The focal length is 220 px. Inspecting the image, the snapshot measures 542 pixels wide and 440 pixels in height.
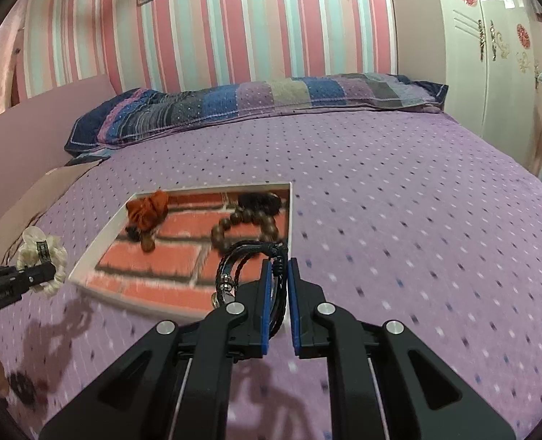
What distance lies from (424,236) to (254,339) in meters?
0.307

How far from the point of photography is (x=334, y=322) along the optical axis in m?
0.065

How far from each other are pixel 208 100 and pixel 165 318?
967 mm

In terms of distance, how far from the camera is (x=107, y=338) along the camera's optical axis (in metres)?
0.190

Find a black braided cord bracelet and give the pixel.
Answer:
(248, 255)

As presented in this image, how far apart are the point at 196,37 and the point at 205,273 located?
1.632 m

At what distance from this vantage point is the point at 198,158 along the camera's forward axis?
23.14 inches

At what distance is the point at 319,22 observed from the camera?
1.045 meters

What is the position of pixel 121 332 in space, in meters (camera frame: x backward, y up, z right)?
(-0.200, -0.138, -0.181)

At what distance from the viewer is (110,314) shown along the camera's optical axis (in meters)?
0.219

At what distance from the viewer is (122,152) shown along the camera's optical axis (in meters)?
0.836

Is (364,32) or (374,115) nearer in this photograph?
(374,115)

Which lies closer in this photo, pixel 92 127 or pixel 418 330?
pixel 418 330

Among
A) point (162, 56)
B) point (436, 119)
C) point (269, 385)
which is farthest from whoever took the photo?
point (162, 56)

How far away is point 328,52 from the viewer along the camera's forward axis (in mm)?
1183

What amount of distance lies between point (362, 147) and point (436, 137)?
346mm

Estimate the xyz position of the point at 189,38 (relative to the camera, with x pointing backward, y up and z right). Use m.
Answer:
(-1.105, 1.262, -0.588)

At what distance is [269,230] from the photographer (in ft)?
0.988
